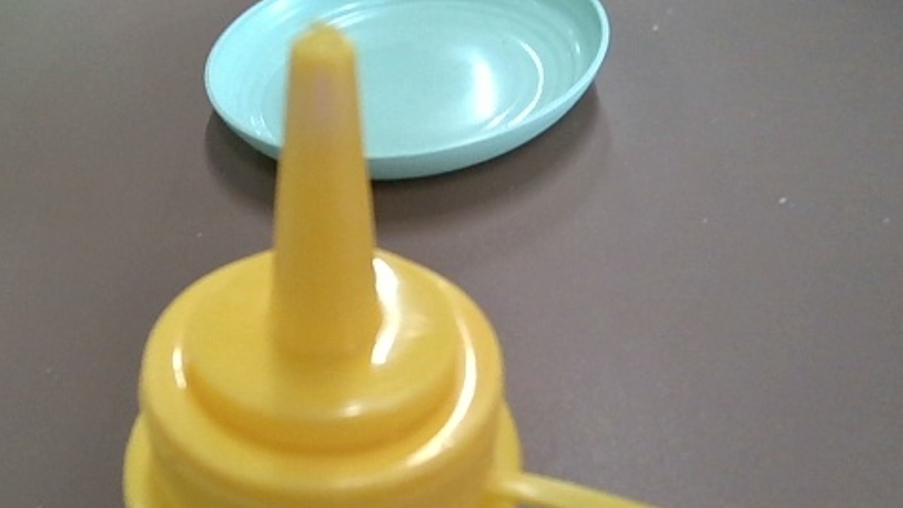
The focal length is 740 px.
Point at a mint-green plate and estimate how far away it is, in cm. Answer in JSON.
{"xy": [480, 44], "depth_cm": 38.9}
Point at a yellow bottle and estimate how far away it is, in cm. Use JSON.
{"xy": [322, 438], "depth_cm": 6.9}
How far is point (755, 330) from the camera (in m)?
0.255
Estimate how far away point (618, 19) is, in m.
0.402
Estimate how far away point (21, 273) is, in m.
0.324
